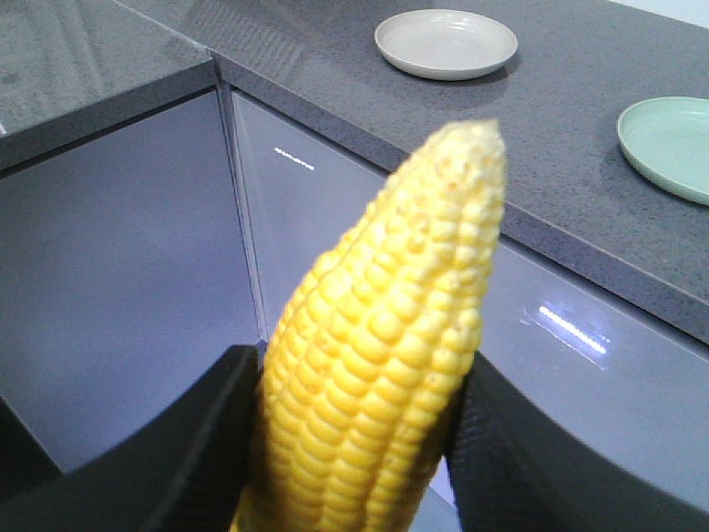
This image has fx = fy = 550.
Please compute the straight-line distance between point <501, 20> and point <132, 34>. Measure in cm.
59.7 centimeters.
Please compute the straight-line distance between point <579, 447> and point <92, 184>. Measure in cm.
79.9 centimeters.
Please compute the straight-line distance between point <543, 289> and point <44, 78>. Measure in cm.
70.7 centimeters.
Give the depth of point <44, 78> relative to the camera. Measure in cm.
74.8 centimeters.
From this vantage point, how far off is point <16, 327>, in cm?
79.5 centimeters.
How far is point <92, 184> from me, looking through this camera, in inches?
30.0 inches.
